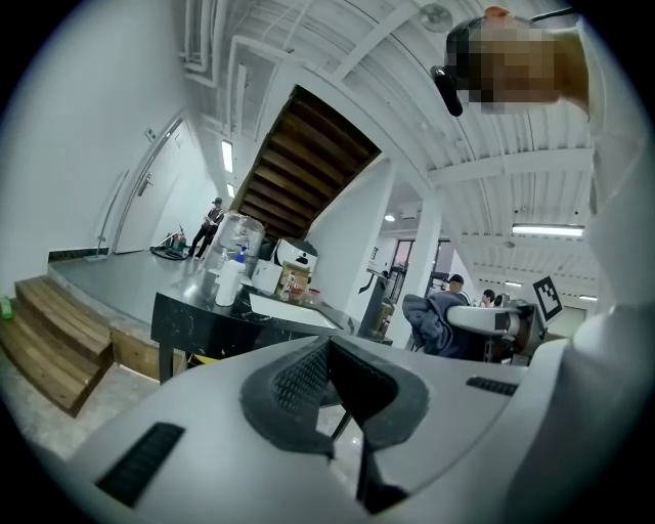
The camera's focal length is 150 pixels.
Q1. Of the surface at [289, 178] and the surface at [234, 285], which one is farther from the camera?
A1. The surface at [289, 178]

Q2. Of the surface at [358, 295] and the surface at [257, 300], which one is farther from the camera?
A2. The surface at [358, 295]

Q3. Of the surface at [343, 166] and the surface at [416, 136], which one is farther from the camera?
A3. The surface at [343, 166]

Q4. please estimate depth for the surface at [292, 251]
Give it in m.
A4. 1.89 meters

